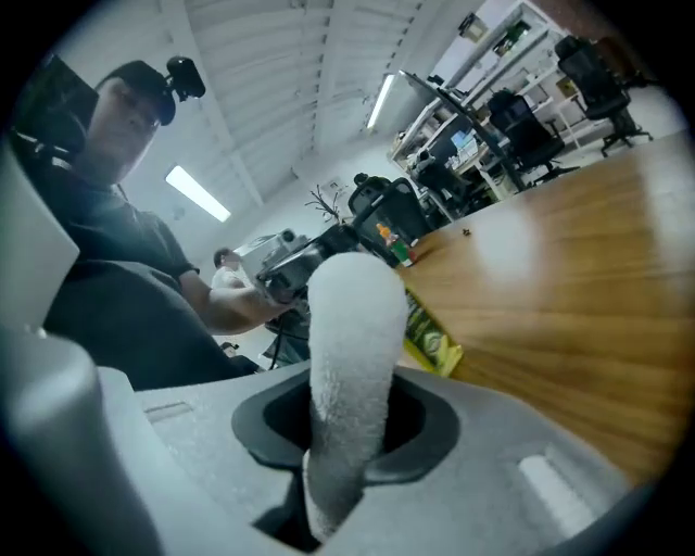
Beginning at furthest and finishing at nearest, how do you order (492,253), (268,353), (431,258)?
(268,353) > (431,258) > (492,253)

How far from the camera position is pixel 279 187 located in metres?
2.902

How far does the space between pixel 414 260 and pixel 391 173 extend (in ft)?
11.719

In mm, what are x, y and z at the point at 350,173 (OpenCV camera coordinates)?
(26, -2155, 3011)

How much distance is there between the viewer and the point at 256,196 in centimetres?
244.2

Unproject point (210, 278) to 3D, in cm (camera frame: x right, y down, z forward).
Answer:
(-261.9, -0.5, 256.0)

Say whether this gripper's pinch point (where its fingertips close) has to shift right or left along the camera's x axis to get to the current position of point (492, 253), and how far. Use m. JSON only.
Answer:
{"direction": "right", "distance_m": 0.275}

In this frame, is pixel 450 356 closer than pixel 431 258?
Yes

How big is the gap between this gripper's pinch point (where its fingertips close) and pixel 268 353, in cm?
133.4

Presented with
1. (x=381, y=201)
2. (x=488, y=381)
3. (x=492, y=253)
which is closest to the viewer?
(x=488, y=381)

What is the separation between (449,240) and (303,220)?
2874 mm

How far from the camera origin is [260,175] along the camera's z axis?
2377 mm

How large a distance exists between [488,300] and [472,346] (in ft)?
0.254

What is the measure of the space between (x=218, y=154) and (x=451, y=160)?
332.6cm

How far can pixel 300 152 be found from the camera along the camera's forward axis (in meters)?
2.635

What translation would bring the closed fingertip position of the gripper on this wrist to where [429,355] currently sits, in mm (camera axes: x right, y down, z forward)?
(92, 29, 48)

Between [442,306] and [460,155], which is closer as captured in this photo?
[442,306]

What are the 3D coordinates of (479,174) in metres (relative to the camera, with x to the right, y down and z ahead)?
(2.013, -1.614, 1.879)

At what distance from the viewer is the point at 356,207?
3.399 ft

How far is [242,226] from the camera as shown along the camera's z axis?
271.4cm

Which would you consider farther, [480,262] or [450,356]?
[480,262]

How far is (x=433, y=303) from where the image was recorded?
29.7 centimetres

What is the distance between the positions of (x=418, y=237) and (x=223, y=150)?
233.3cm

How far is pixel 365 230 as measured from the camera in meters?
1.055

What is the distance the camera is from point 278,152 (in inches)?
88.18

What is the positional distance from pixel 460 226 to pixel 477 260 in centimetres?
23.7

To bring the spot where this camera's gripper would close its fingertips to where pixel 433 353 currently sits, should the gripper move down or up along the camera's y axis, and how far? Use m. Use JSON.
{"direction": "down", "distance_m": 0.026}
